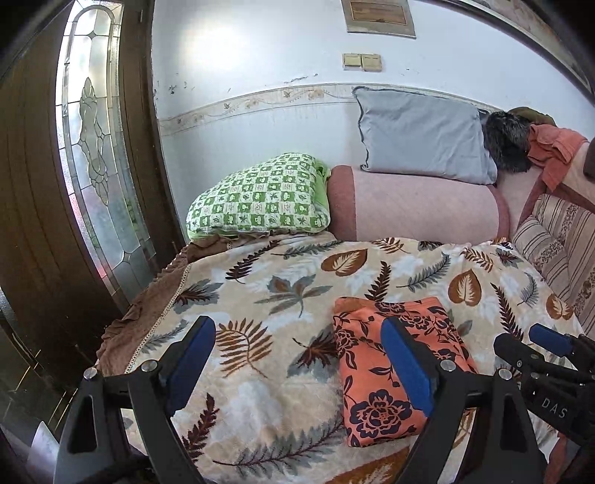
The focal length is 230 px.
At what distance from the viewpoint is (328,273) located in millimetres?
601

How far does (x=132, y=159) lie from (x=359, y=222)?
102.7cm

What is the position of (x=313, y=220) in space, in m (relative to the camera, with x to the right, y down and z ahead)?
(0.051, -0.109, 0.698)

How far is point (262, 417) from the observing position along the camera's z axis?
269 millimetres

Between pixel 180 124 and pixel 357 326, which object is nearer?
pixel 357 326

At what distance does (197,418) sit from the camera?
272mm

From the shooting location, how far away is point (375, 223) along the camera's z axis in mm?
746

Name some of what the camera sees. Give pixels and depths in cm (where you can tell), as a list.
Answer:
- pink bolster (417,208): 70.7 cm
- grey cushion (420,137): 70.4 cm
- leaded glass panel (93,149)
- green checked pillow (260,197): 72.1 cm
- striped cushion (554,241)

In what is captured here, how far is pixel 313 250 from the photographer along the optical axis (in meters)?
0.699

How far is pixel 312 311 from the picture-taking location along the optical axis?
0.485 m

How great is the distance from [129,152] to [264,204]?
731 millimetres

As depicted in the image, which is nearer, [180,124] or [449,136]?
[449,136]

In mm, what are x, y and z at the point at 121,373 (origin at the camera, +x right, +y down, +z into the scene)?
(-365, 245, 321)

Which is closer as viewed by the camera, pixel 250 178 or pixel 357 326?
pixel 357 326

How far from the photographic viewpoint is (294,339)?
0.418 meters

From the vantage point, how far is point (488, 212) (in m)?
0.649

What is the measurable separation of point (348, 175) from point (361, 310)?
0.578m

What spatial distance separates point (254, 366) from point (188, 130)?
114.9 centimetres
